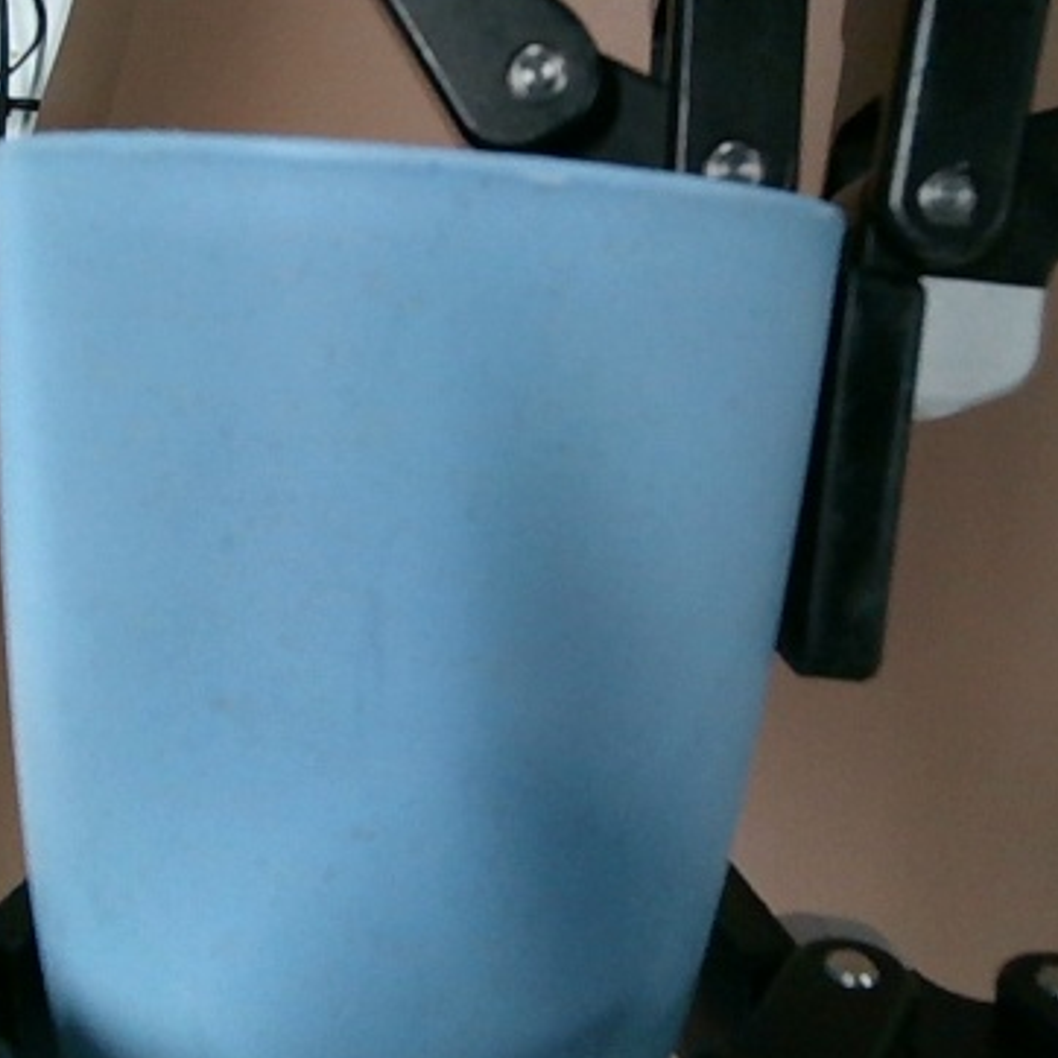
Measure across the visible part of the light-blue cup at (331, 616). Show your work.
Physical size ≈ 6.0 cm
Edge pixels: (7, 599), (768, 640)
Size in pixels = √((768 − 7)² + (640 − 599)²) = 762 px
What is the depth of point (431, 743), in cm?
7.8
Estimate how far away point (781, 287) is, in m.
0.081
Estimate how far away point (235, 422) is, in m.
0.073
